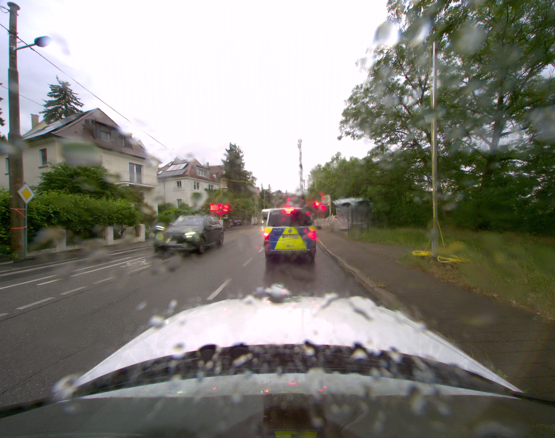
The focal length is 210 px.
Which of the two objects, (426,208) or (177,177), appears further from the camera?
(177,177)

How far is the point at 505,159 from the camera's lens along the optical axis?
11681 mm

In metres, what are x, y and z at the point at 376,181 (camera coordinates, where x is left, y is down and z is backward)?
(-6.25, -2.35, -13.60)

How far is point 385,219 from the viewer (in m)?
19.5

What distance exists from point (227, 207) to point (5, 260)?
22436mm

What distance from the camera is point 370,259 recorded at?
682 cm

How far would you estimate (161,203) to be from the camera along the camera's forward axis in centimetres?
3264

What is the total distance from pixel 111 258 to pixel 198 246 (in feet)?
10.8

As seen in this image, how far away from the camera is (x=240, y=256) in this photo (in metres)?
8.59

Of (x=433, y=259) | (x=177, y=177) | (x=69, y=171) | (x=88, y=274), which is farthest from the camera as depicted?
(x=177, y=177)

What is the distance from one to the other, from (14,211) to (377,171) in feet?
58.1

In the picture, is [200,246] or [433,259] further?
[200,246]

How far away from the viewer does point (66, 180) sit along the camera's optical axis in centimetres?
1305

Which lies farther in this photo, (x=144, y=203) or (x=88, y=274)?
(x=144, y=203)

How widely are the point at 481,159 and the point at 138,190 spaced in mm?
29840

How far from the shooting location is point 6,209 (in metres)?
7.53

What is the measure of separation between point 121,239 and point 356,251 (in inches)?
526

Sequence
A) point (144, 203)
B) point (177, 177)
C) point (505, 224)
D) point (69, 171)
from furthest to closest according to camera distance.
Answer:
point (177, 177) > point (144, 203) > point (69, 171) > point (505, 224)

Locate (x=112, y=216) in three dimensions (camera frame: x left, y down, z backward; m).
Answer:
(9.75, -0.08, -12.00)

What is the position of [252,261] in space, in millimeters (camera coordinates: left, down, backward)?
(973, 1450, -7041)

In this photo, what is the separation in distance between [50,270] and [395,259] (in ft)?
35.8

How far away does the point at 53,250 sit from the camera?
908cm

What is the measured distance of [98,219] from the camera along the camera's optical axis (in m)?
11.2
